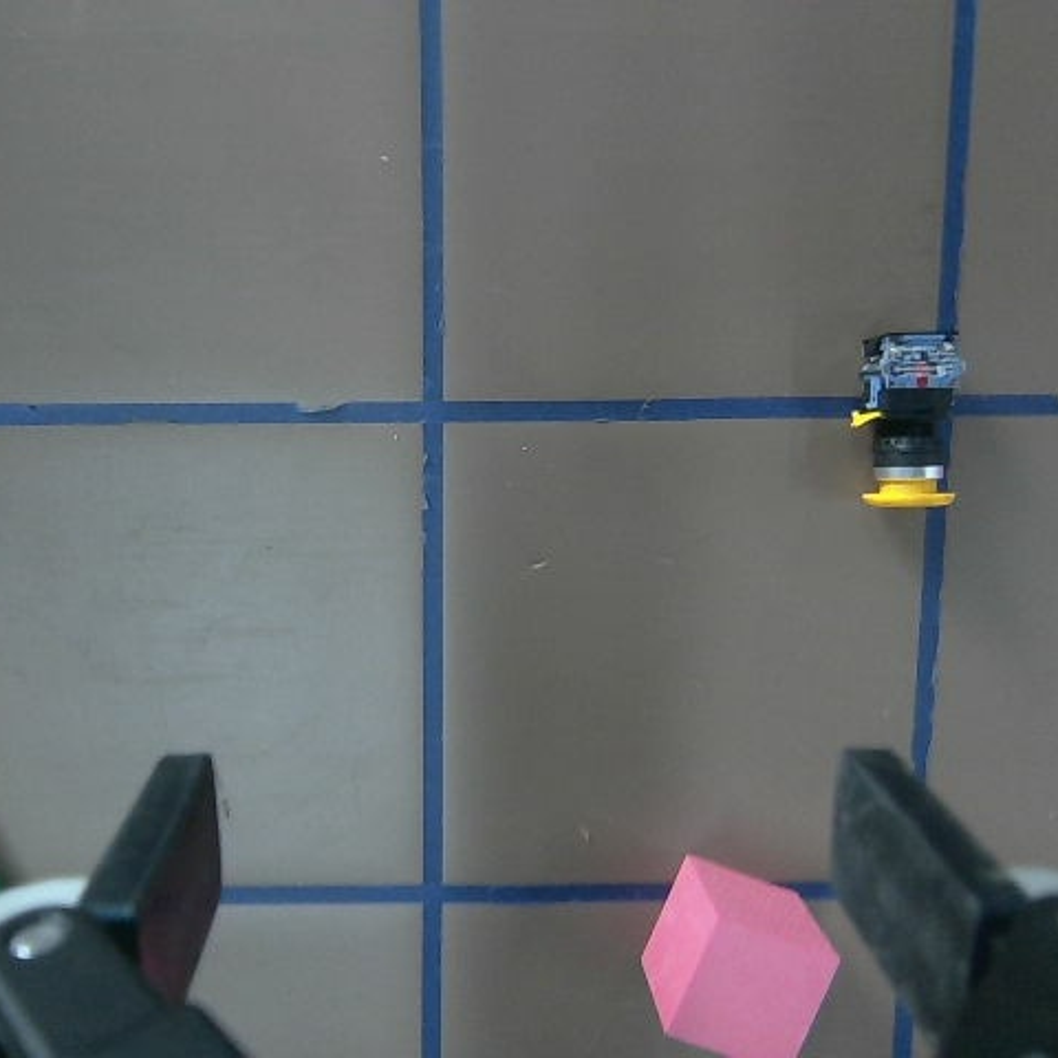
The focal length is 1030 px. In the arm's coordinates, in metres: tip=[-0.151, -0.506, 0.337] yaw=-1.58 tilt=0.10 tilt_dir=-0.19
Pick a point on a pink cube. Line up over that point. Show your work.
Pink cube: pixel (737, 959)
Where the gripper would land: (478, 531)
Gap right in the image ~ 0.107 m
Gap up in the image ~ -0.177 m
Image right, in the arm's axes = (cos(yaw), sin(yaw)) = (cos(-1.58), sin(-1.58)) = (-0.009, -1.000)
Image up, in the arm's axes = (-sin(yaw), cos(yaw)) = (1.000, -0.009)
Move = gap right * image right + gap up * image up = 0.107 * (-0.009, -1.000) + (-0.177) * (1.000, -0.009) = (-0.178, -0.105) m
Target = tip + move = (-0.151, -0.506) + (-0.178, -0.105) = (-0.329, -0.611) m
Length of the move = sqrt((-0.178)**2 + (-0.105)**2) = 0.207 m
Lined up before moving (within 0.02 m)? 0.207 >= 0.02, so no
